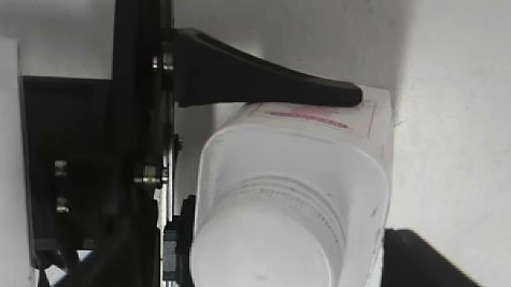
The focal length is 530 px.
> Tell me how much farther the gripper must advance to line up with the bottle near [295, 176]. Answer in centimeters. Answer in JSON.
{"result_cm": 2.8}
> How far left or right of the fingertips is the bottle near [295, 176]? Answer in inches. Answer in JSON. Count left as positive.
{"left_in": -0.4}
